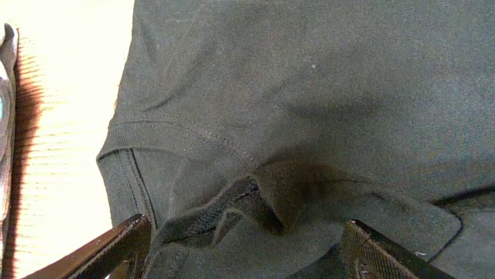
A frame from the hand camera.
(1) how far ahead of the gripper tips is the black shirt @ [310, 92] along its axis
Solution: roughly 7.8 cm
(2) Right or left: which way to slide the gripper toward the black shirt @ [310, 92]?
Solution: right
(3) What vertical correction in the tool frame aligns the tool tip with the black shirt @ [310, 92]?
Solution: up by 3.1 cm
